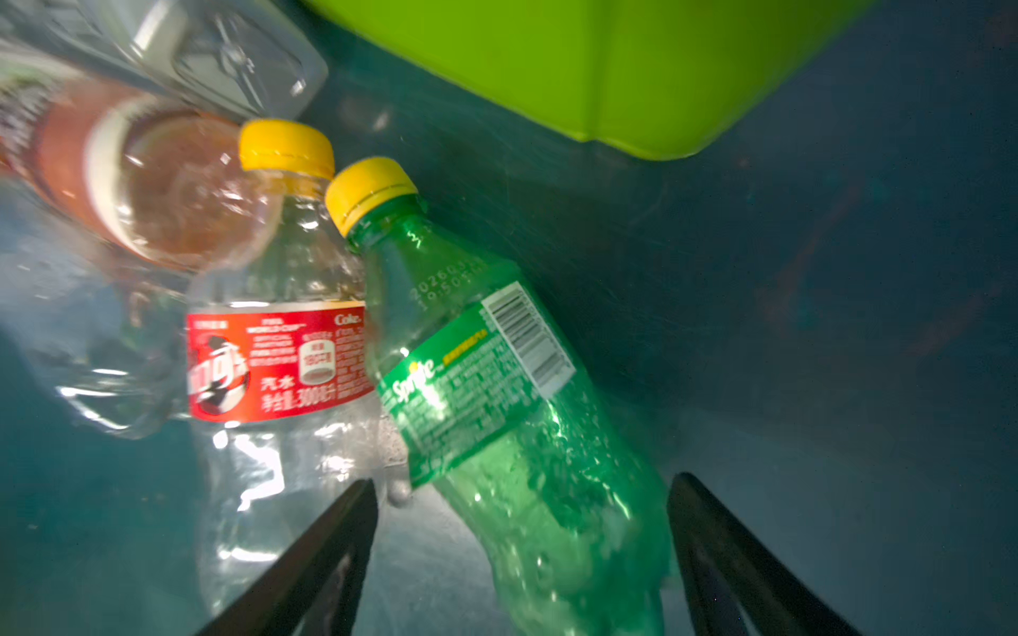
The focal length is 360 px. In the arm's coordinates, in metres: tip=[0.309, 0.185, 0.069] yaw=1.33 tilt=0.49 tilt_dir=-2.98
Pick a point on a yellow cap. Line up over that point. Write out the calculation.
Yellow cap: at (373, 182)
Going straight down, the gripper lands at: (506, 495)
Gap right in the picture: about -0.047 m
Gap up in the picture: about 0.084 m
Picture right, in the arm's axes = (cos(yaw), sin(yaw)) = (cos(1.33), sin(1.33)) = (0.238, 0.971)
Picture up, in the arm's axes = (-sin(yaw), cos(yaw)) = (-0.971, 0.238)
Move = gap right * picture right + gap up * picture up = -0.047 * (0.238, 0.971) + 0.084 * (-0.971, 0.238) = (-0.093, -0.026) m
New position = tip + move = (0.309, 0.185) + (-0.093, -0.026) = (0.216, 0.159) m
Distance to move = sqrt((-0.093)^2 + (-0.026)^2) = 0.097 m
Lined up already (within 0.02 m)? 0.097 >= 0.02, so no
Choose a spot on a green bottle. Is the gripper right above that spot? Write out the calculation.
Green bottle: at (475, 369)
Going straight down, the gripper lands at: (506, 495)
Gap right in the picture: about -0.008 m
Gap up in the picture: about 0.031 m
Picture right, in the arm's axes = (cos(yaw), sin(yaw)) = (cos(1.33), sin(1.33)) = (0.238, 0.971)
Picture up, in the arm's axes = (-sin(yaw), cos(yaw)) = (-0.971, 0.238)
Move = gap right * picture right + gap up * picture up = -0.008 * (0.238, 0.971) + 0.031 * (-0.971, 0.238) = (-0.032, 0.000) m
New position = tip + move = (0.309, 0.185) + (-0.032, 0.000) = (0.277, 0.185) m
Distance to move = sqrt((-0.032)^2 + 0.000^2) = 0.032 m
Lined up (within 0.02 m)? 0.032 >= 0.02, so no
